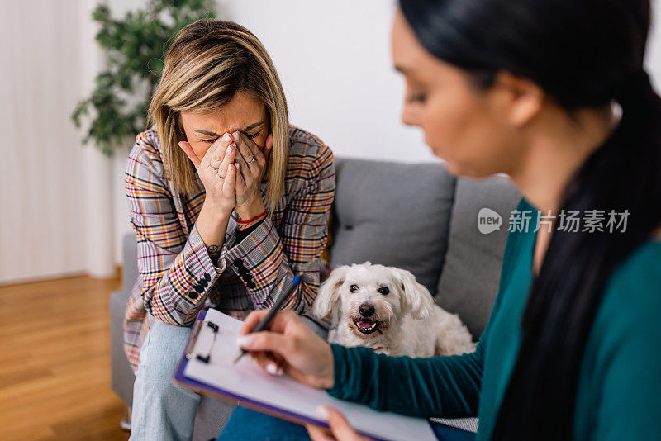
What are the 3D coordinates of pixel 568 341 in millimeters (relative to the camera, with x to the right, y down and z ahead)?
(230, 117, 498)

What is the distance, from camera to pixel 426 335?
1.36m

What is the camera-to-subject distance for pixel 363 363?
75cm

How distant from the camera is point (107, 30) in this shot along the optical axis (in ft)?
9.73

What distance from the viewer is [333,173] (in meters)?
1.31

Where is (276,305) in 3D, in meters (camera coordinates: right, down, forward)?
(-0.07, 0.11, 0.69)

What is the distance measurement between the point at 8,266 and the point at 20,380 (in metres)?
1.36

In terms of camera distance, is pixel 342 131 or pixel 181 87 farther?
pixel 342 131

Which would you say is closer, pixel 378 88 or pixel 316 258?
pixel 316 258

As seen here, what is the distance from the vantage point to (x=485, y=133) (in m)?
0.54

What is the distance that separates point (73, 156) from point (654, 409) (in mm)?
3472

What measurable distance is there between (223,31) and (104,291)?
250 cm

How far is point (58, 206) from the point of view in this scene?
129 inches

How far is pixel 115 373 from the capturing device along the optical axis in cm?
176

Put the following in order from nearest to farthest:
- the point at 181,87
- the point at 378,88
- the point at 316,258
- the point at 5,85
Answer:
1. the point at 181,87
2. the point at 316,258
3. the point at 378,88
4. the point at 5,85

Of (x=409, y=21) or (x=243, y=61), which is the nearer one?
(x=409, y=21)

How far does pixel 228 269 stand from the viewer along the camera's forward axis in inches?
47.4

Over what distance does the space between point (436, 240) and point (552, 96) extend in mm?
1112

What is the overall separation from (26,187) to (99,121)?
634 mm

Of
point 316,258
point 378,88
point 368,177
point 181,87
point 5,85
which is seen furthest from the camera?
point 5,85

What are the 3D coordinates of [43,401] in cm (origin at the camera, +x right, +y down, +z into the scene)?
(-105, 66, 188)

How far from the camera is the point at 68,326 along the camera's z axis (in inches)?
102

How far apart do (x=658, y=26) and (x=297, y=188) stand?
1020 mm
